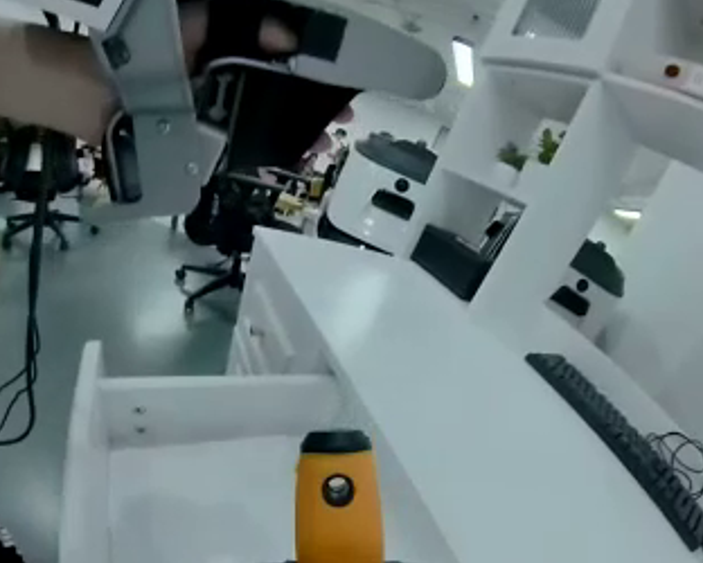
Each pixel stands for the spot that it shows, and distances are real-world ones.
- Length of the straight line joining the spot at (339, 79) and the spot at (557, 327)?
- 74.9 cm
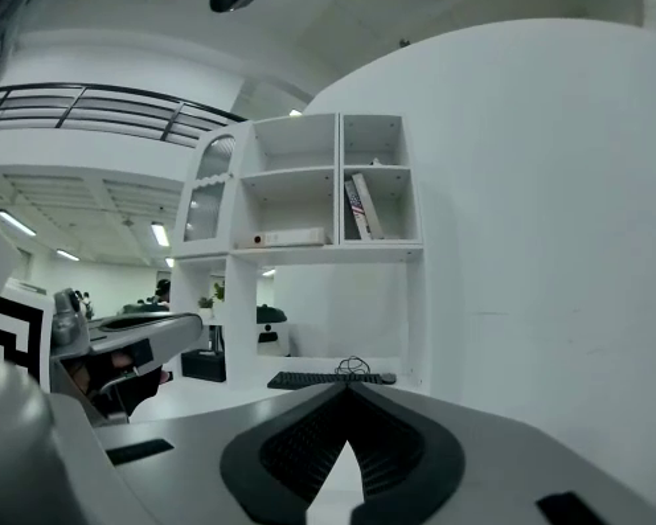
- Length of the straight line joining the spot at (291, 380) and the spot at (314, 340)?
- 78.1 cm
